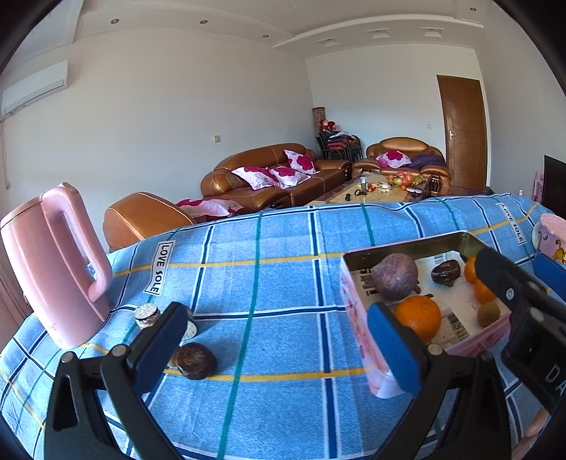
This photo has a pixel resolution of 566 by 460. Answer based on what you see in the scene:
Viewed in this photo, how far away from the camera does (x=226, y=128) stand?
2.50 m

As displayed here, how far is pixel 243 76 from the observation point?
2489mm

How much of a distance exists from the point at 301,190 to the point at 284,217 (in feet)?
6.55

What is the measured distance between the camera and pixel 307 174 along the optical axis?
8.804 ft

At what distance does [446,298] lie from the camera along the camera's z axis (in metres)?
0.18

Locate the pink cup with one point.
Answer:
(552, 237)

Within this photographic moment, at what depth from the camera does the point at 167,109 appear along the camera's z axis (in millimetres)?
1854

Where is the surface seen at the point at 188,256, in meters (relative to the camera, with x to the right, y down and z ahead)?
(-0.132, 0.021, 0.305)

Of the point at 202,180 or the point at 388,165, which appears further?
the point at 388,165

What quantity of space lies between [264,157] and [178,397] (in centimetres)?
285.3

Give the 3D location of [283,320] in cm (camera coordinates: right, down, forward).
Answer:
(0.7, 8.1, 21.6)

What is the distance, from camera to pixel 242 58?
2.36m

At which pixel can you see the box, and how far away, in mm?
(357, 318), 167 mm

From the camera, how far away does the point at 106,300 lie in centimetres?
26.8

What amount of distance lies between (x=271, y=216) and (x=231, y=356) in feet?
0.68

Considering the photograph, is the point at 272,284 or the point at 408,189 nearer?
the point at 272,284

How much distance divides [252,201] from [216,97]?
5.468 feet

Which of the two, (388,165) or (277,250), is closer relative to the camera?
(277,250)

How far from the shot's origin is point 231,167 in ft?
7.78
